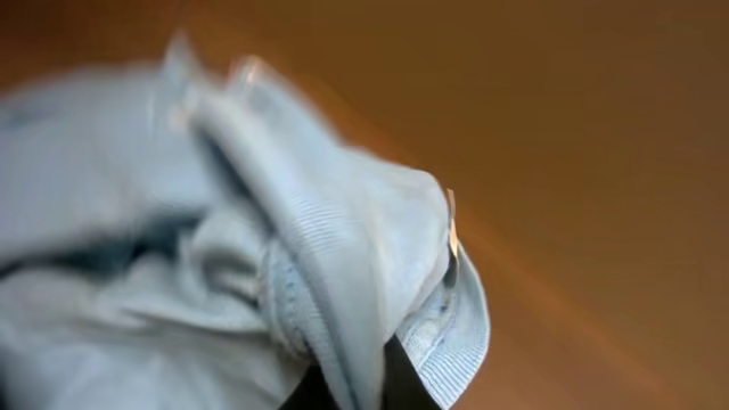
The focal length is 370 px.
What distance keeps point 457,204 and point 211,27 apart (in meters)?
0.323

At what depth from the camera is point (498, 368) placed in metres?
0.387

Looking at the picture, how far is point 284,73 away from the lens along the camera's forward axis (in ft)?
1.288

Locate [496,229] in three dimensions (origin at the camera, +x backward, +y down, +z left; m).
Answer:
(-0.436, 0.028, -0.154)

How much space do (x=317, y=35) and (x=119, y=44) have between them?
0.185m

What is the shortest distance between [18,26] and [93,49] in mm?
49

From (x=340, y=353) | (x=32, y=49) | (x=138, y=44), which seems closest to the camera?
(x=340, y=353)

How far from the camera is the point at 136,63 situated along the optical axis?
12.73 inches

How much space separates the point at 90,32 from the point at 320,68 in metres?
0.207

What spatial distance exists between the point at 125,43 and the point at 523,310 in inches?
19.32

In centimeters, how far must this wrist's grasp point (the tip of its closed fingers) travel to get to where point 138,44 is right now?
36.0

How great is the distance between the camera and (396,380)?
0.063 metres

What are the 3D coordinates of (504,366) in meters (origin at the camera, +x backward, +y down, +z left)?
(-0.390, 0.170, -0.147)

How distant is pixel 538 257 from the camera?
0.442 m

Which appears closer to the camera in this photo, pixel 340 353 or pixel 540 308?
pixel 340 353

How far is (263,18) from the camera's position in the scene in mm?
389

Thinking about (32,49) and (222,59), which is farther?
(222,59)

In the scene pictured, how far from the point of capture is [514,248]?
0.443 meters

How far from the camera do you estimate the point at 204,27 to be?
1.199ft

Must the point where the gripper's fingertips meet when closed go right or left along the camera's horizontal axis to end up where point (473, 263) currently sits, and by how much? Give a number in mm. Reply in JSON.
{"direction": "right", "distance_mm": 123}

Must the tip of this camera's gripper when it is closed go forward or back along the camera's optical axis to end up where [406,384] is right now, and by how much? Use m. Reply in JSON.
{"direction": "back", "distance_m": 0.033}

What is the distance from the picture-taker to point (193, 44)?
35.4cm

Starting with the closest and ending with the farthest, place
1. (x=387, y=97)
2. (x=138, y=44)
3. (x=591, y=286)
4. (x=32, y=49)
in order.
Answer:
(x=32, y=49) < (x=138, y=44) < (x=387, y=97) < (x=591, y=286)

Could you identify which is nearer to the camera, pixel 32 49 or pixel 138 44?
pixel 32 49

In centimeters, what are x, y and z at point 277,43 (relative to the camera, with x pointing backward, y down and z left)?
(-39.2, -17.2, 9.4)

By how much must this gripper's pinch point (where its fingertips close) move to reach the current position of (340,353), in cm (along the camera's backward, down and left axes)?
(2.2, -0.4, 0.4)

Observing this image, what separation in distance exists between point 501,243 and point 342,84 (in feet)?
0.857
